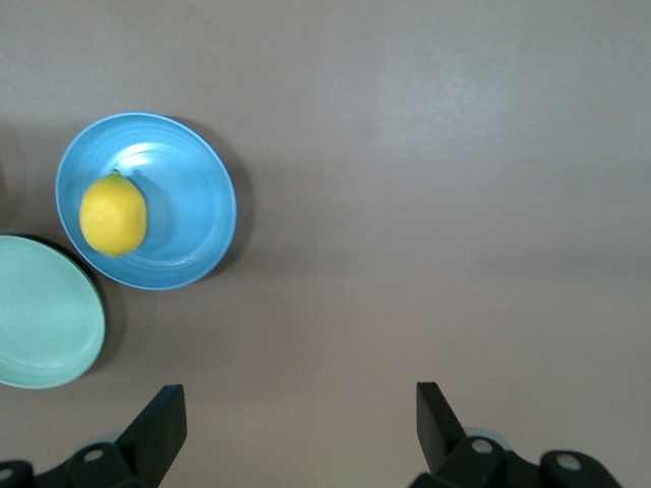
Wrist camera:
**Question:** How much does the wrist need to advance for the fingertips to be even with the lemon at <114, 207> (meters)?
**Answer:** Approx. 0.242 meters

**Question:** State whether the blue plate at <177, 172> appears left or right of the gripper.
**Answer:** Left

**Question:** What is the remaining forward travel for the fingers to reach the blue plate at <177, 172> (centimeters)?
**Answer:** Approx. 28.7 centimeters

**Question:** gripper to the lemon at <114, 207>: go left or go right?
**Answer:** Left

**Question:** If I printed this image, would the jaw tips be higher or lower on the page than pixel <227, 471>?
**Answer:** Higher

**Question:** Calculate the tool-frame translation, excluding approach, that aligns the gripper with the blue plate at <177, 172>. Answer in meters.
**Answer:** Left: 0.153 meters and up: 0.109 meters

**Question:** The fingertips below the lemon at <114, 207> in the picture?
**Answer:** Yes

